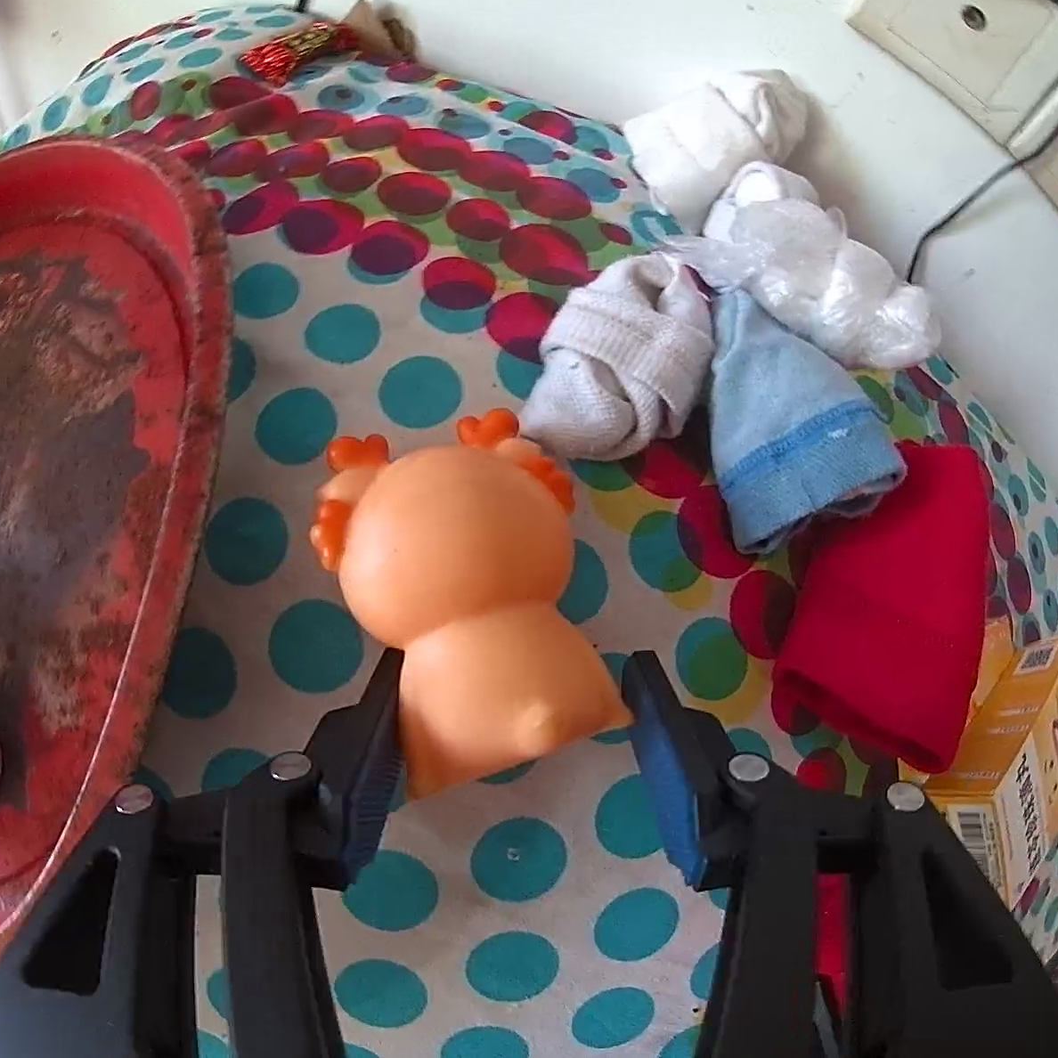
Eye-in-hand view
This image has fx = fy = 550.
To line the orange rubber animal toy at (x=464, y=576) up vertically with the blue sock at (x=794, y=443) in the picture, must the orange rubber animal toy at (x=464, y=576) slide to the left?
(1) no
(2) yes

1

If you swept your eyes down from the top edge of the picture, which of the white sock at (x=625, y=364) or the orange rubber animal toy at (x=464, y=576) would you come to first?
(1) the orange rubber animal toy
(2) the white sock

2

If the camera photo were rotated 180 degrees, which side of the white sock at (x=625, y=364) would the blue sock at (x=794, y=443) appear on: left or right?
(1) left
(2) right

1

Interpolating halfway from the white sock at (x=625, y=364) toward the orange rubber animal toy at (x=464, y=576), is the new point to the left or right of where you started?
(1) left
(2) right

1

